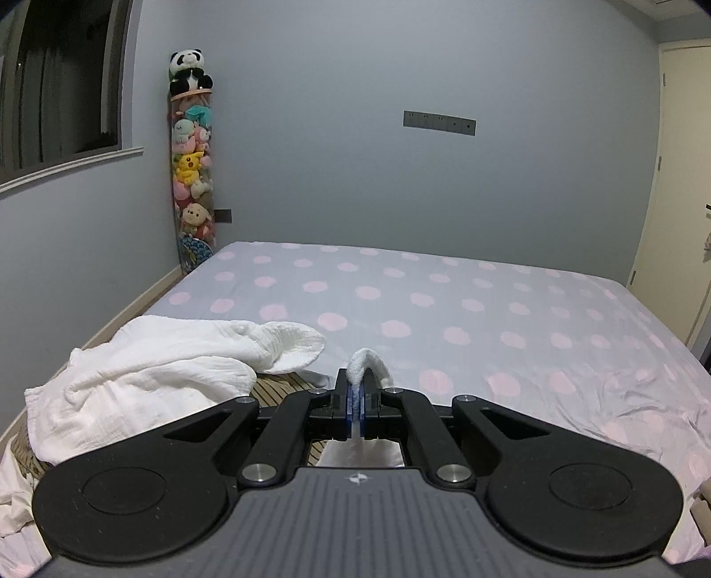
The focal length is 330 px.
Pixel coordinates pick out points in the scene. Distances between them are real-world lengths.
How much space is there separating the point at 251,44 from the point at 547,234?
2212 millimetres

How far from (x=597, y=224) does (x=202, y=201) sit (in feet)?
8.676

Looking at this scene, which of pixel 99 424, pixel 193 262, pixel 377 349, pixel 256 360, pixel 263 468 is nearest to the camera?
pixel 263 468

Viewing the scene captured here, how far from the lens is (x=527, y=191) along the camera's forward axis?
178.1 centimetres

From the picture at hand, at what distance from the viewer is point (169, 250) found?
1.808m

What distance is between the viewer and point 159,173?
1581 mm

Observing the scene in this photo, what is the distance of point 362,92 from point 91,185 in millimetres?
1505

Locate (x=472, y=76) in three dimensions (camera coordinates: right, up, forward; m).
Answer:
(0.674, 1.276, 1.518)

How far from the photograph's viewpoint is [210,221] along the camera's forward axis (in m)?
1.893

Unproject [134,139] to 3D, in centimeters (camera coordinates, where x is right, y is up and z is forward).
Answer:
(-118.5, 83.7, 131.4)

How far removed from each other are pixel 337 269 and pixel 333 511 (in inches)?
38.63

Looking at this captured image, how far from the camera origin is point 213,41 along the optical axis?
1443 mm

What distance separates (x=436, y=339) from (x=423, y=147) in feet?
4.628

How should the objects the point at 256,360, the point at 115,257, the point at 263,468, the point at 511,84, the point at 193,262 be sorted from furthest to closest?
the point at 193,262
the point at 511,84
the point at 115,257
the point at 256,360
the point at 263,468

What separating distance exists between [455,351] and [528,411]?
0.699ft

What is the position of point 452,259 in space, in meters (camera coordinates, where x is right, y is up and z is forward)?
(0.354, 0.134, 1.175)

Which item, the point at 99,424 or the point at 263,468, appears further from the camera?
the point at 99,424

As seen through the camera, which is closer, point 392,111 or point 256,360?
point 256,360

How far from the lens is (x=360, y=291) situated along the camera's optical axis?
0.901 meters

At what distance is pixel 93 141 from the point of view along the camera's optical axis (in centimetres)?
113.8

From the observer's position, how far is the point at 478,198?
1826 millimetres

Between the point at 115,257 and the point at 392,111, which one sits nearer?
the point at 115,257

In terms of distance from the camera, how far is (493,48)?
141.5 centimetres
